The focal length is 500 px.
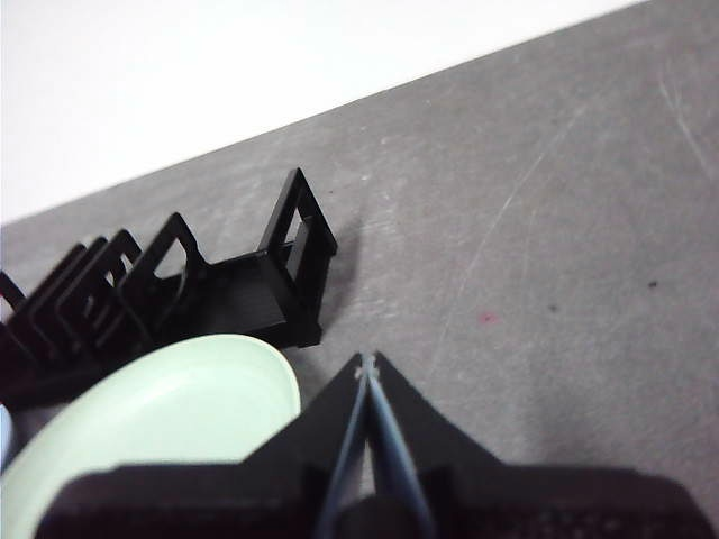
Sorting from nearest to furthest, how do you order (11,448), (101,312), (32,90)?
(11,448) → (101,312) → (32,90)

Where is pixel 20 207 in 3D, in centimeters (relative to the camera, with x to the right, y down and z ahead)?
(-61.7, -10.8, 90.1)

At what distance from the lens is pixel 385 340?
319 millimetres

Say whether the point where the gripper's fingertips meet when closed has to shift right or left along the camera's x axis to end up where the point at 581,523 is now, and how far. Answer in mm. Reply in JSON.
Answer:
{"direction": "right", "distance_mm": 22}

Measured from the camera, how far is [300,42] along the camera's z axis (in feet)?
2.38

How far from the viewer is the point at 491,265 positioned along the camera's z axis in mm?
340

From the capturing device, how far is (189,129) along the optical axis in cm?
80.6

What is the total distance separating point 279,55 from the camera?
73.7 cm

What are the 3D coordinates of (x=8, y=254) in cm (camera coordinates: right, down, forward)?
(-53.8, -2.0, 75.9)

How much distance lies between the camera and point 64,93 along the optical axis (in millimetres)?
782

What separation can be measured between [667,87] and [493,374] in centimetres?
34.4

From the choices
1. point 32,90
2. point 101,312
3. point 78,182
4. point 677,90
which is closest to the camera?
point 101,312

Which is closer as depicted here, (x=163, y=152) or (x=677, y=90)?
(x=677, y=90)

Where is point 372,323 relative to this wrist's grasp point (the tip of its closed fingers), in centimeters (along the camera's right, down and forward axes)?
(0.3, 1.2, 20.4)

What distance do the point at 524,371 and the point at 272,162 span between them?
496 millimetres

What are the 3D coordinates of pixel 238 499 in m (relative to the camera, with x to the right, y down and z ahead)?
(-0.013, 0.024, 0.053)

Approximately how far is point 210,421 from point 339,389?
0.764 feet

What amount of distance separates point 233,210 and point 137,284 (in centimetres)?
25.1

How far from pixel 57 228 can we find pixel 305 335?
0.62 meters

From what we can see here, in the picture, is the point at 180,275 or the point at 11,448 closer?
the point at 11,448

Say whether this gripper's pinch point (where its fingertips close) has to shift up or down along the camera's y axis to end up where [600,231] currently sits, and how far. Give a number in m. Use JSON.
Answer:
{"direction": "up", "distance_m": 0.049}

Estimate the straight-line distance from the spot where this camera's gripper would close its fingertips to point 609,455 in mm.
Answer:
140

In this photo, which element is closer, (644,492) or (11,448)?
(644,492)

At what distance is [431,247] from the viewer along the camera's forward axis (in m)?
0.38

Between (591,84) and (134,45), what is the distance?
62.2 cm

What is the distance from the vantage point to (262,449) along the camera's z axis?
83 mm

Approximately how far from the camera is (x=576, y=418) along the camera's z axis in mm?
232
